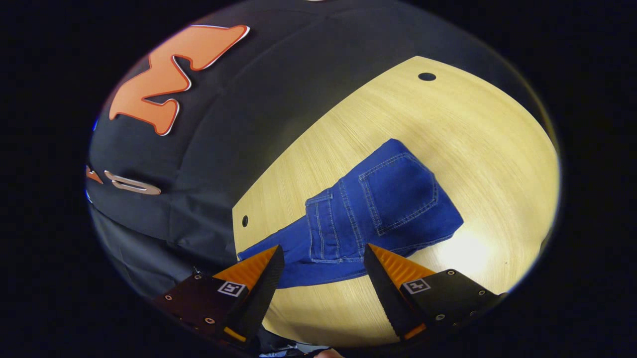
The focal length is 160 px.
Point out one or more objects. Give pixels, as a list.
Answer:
- light wooden table (477, 124)

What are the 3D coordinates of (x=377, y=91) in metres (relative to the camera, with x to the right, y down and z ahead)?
(0.175, -0.311, 0.382)

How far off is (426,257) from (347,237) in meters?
0.150

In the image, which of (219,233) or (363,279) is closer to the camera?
(363,279)

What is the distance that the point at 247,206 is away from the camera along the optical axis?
61.9 cm

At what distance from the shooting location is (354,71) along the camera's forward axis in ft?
1.130

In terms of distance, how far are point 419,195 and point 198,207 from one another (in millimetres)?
784

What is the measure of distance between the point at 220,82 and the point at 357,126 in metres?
0.362

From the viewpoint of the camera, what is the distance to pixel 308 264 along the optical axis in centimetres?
31.0

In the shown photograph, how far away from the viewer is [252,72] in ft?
0.807

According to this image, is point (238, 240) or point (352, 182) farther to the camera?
point (238, 240)

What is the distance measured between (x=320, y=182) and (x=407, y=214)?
23.8 centimetres

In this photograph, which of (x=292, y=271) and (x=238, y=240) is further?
(x=238, y=240)

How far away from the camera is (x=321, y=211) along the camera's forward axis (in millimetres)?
335

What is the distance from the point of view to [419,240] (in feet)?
0.617

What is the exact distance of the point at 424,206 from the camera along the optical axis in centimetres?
20.0

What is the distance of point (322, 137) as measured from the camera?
463 millimetres

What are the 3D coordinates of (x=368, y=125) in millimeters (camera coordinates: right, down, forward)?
(124, -165, 366)
